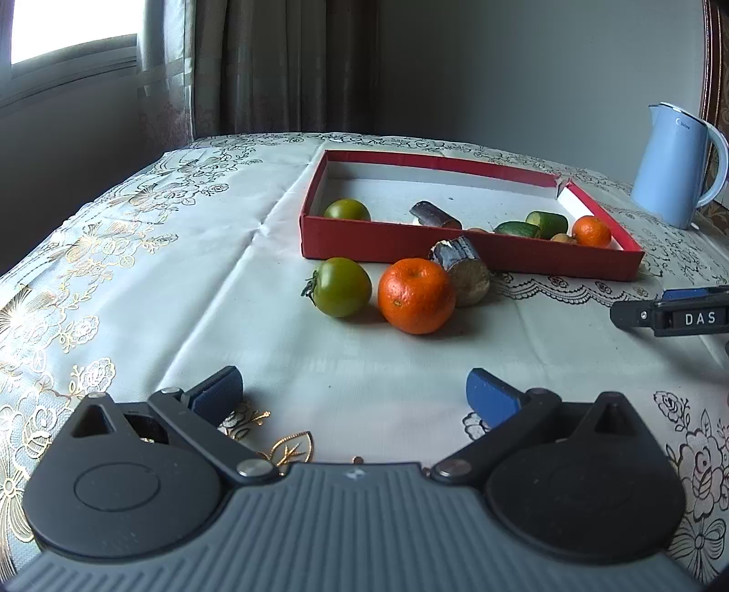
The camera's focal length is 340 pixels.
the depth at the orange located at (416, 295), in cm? 17.7 cm.
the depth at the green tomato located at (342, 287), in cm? 18.7 cm.
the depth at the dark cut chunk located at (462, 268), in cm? 20.4 cm.
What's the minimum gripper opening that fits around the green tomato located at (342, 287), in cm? 3.4 cm.
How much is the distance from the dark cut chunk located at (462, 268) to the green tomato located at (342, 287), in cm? 7.6 cm.
